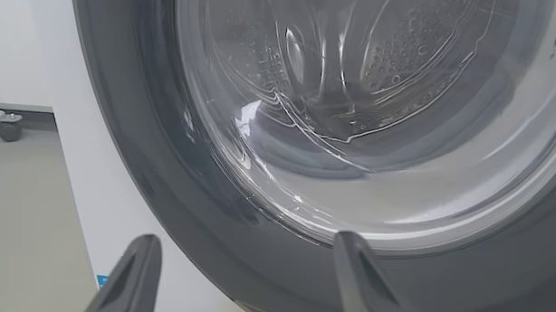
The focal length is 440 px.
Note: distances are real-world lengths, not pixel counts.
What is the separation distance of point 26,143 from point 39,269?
551mm

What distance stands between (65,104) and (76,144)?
47mm

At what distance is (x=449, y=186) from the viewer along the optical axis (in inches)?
19.20

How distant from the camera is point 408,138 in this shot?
0.484m

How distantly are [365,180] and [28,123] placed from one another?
1119 millimetres

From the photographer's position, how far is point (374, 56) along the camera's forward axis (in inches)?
18.71

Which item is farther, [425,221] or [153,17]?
[425,221]

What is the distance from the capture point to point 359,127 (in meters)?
0.498

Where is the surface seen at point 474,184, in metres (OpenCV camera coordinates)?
(0.202, 0.031, 0.478)

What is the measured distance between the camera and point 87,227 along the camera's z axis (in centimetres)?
52.7

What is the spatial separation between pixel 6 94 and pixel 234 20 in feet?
3.344

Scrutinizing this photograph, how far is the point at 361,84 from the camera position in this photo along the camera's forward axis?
488 millimetres

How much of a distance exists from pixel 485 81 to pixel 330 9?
16.4 centimetres

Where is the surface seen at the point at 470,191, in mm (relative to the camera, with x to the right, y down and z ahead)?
(199, 38, 480)

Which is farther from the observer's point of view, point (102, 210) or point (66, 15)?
point (102, 210)

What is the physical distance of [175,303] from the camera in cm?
57.5

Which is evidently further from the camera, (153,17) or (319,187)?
(319,187)

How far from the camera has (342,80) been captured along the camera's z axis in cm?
48.7

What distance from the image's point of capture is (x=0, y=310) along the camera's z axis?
663 millimetres

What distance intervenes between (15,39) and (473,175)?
1.119 m

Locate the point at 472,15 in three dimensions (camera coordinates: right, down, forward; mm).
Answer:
(176, -127, 433)
